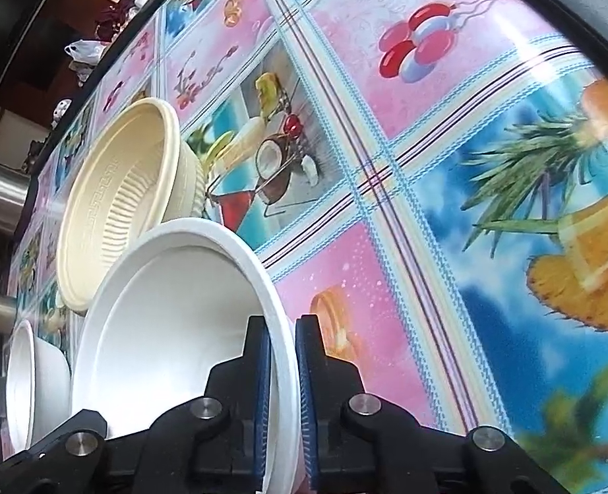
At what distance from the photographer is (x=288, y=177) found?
0.645 ft

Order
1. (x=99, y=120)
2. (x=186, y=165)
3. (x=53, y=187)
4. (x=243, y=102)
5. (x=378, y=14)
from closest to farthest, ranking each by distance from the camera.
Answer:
(x=378, y=14), (x=186, y=165), (x=243, y=102), (x=99, y=120), (x=53, y=187)

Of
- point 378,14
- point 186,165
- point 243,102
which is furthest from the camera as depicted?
point 243,102

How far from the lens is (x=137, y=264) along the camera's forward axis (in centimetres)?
17.8

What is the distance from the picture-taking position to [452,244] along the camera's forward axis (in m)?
0.131

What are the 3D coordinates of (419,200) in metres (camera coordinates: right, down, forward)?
(0.042, -0.016, 0.143)

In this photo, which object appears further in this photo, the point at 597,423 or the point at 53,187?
the point at 53,187

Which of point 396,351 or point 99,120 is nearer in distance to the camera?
point 396,351

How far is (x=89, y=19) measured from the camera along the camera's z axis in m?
1.876

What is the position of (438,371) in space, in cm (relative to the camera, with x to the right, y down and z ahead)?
(4.4, 4.1, 12.3)

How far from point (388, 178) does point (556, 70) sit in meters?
0.079

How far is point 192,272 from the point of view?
171mm

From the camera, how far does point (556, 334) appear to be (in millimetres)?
100

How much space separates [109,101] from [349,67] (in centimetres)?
38.6

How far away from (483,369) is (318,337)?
5.3 centimetres

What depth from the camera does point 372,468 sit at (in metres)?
0.070

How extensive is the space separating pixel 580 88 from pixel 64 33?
2633mm

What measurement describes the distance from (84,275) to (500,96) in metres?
0.265

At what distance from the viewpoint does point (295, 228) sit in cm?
18.4

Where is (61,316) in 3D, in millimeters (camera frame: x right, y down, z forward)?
(-240, 74, 351)

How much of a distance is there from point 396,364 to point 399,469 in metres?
0.071

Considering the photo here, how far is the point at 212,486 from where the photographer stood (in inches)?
2.68

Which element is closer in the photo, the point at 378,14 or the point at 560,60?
the point at 560,60
